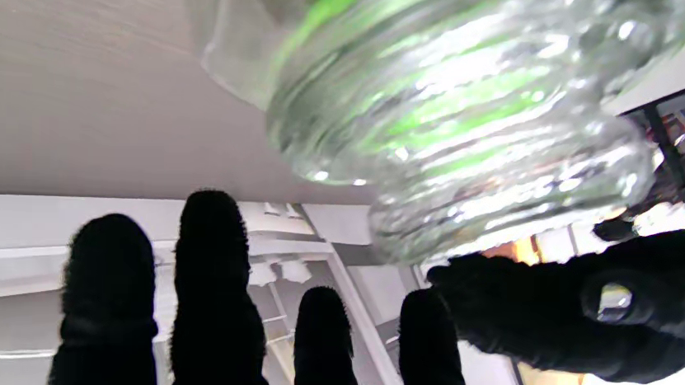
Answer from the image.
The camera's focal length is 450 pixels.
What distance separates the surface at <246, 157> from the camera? 51.6 cm
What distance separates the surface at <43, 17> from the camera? 23.2 cm
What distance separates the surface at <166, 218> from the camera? 56.4 cm
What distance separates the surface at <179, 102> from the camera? 35.6 cm
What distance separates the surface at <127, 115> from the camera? 35.0 cm
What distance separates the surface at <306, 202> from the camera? 84.2 cm
